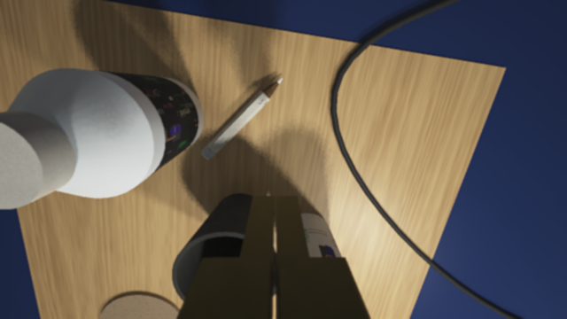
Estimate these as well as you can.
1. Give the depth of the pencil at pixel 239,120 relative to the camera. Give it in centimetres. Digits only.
19
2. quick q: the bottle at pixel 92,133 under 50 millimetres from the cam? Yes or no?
no
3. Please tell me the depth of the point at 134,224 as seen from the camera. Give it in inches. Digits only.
9
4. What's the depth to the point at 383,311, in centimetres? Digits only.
27
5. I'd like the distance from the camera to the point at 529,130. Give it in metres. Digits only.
0.22
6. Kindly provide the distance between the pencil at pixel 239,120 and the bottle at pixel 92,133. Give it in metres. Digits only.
0.11
